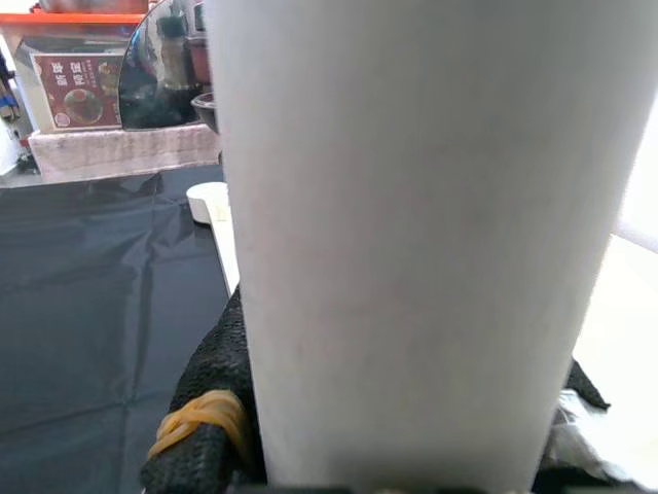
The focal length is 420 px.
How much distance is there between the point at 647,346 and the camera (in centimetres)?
28.2

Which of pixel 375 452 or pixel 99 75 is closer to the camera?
pixel 375 452

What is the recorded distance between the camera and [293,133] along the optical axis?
0.153 ft

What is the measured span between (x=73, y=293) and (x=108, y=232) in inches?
5.29

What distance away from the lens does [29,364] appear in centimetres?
30.3

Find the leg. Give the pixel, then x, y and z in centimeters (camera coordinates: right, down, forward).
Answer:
[411, 237], at (0.9, -0.1, 4.8)

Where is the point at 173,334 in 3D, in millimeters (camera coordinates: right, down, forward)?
(-125, 74, 332)

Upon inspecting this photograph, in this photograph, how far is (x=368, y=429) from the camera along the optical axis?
6.1 centimetres

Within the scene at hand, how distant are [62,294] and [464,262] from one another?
425 millimetres

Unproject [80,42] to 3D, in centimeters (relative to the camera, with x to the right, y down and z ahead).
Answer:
(-59.2, -47.5, 98.5)

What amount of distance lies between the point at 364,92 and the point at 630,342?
32.9cm

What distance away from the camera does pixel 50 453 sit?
239mm

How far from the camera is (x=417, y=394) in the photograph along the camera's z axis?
5.7 centimetres

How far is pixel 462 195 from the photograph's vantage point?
0.045m

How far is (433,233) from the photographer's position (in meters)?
0.047

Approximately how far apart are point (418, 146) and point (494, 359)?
0.030 m

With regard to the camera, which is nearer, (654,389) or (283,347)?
(283,347)

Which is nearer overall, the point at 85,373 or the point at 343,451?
the point at 343,451
